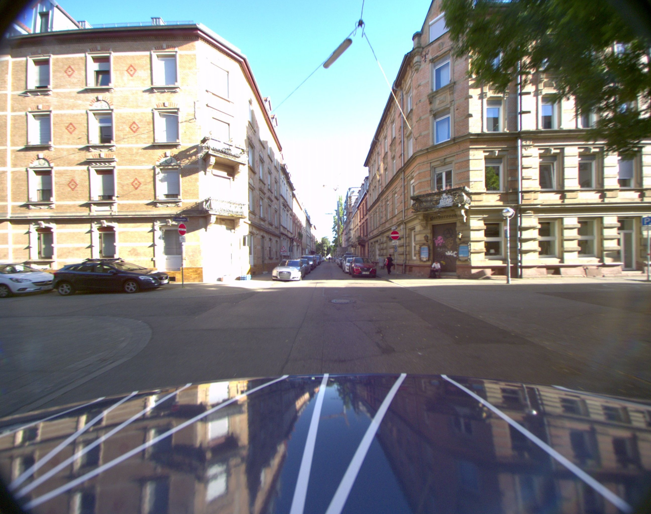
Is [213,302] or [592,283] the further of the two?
[592,283]

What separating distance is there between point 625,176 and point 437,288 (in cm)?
1473

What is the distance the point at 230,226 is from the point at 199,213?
1.88 metres

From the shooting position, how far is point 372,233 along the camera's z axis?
31877mm

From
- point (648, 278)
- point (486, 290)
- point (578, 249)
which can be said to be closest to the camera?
point (486, 290)

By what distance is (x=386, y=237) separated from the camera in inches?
956

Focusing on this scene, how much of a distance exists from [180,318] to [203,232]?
27.4 feet

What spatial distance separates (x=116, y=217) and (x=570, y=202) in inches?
1029

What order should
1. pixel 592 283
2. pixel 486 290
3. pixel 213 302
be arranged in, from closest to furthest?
pixel 213 302 → pixel 486 290 → pixel 592 283

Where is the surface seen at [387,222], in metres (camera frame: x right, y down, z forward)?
(6.23, -3.78, 23.52)

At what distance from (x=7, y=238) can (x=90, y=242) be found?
16.0 feet

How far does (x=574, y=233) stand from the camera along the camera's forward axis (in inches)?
516

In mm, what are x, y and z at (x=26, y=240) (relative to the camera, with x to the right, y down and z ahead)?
(-17852, -1134, 13607)

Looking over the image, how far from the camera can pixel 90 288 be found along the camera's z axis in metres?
9.91

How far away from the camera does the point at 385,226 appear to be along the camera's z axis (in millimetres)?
24155

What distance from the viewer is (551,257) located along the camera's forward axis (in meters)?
13.2

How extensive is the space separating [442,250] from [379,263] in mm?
13492

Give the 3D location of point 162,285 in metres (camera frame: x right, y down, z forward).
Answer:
(-7.80, 1.21, 10.83)

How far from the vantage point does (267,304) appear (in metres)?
8.02

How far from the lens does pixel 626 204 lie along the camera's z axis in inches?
513

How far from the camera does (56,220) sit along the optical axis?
13367mm

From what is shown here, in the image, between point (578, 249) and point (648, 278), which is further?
point (578, 249)

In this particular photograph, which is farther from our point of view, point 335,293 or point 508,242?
point 508,242
